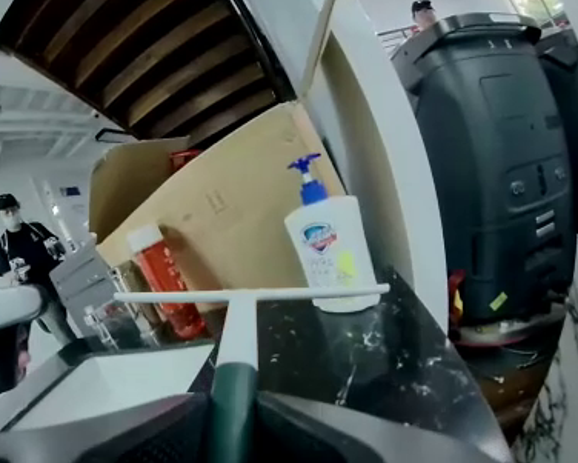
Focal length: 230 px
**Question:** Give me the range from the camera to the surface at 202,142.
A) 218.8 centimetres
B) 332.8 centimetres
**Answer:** A

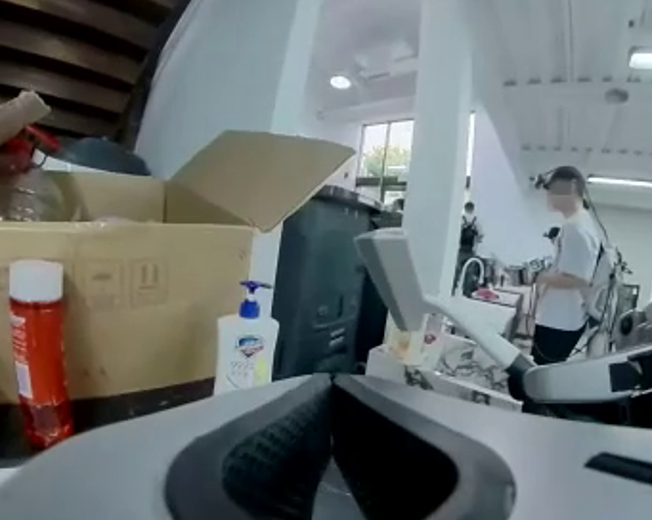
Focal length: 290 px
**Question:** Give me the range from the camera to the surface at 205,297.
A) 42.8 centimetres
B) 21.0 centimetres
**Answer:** A

